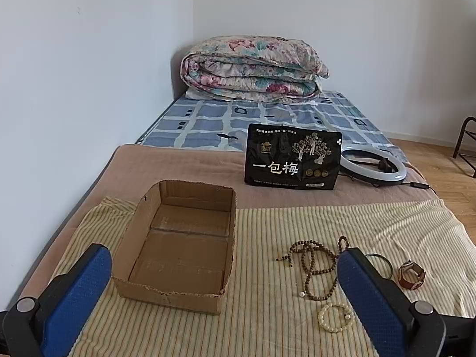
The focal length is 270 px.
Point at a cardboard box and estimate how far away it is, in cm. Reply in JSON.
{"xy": [175, 251], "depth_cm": 46.7}
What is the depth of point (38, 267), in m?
0.40
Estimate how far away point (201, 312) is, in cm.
36.9
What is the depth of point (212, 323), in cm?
35.4
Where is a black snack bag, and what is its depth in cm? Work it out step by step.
Location: (290, 157)
Endpoints: (290, 187), (295, 128)
Span in pixels = sqrt((295 - 290)**2 + (187 - 128)**2) = 59 px
True span ~ 14.6 cm
Distance from the camera = focal length * true span / span in pixels = 270 * 14.6 / 59 = 66.8 cm
